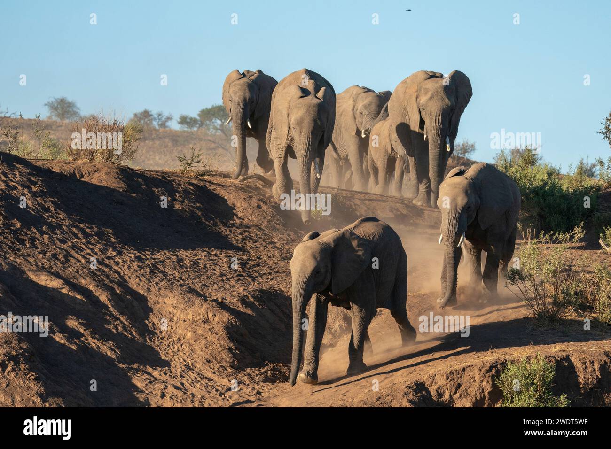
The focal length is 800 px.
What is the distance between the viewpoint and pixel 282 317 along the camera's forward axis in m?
12.9

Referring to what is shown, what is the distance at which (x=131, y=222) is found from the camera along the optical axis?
557 inches

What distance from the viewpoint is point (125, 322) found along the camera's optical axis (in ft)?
36.0

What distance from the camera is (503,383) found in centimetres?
966

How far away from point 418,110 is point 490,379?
1169 centimetres

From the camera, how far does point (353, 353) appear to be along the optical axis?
10484 millimetres

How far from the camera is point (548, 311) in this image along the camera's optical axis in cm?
1207

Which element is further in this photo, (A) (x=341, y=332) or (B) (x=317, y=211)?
(B) (x=317, y=211)

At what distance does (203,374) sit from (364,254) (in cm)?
263

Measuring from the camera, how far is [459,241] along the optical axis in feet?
40.2

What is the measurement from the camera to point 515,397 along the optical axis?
31.0ft

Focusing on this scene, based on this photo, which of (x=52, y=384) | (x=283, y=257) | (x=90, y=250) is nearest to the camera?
(x=52, y=384)

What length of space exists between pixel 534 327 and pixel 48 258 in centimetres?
719

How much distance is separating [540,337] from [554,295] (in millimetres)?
1275

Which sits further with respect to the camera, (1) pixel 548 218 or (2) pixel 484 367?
(1) pixel 548 218

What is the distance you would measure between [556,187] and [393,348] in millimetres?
10713

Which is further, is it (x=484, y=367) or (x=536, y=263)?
(x=536, y=263)

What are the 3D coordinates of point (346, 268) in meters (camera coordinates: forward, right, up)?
(10.08, 0.51, -0.55)

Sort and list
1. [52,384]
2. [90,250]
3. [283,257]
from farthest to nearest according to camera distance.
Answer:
[283,257] → [90,250] → [52,384]

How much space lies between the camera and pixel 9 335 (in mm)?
9391

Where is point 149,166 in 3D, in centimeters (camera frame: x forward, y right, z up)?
(4081, -798, 296)

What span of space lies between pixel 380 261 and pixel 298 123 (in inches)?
243

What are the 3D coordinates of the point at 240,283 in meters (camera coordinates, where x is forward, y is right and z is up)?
(13.15, -1.06, -0.97)
